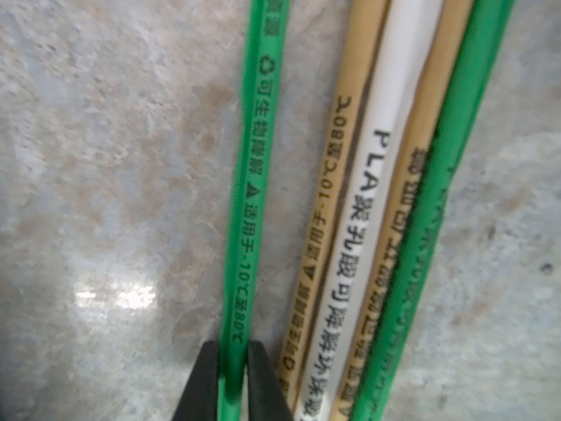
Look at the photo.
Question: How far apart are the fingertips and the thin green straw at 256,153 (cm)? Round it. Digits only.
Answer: 6

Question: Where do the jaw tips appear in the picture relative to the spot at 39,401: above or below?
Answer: above

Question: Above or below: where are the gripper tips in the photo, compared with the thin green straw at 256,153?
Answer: below

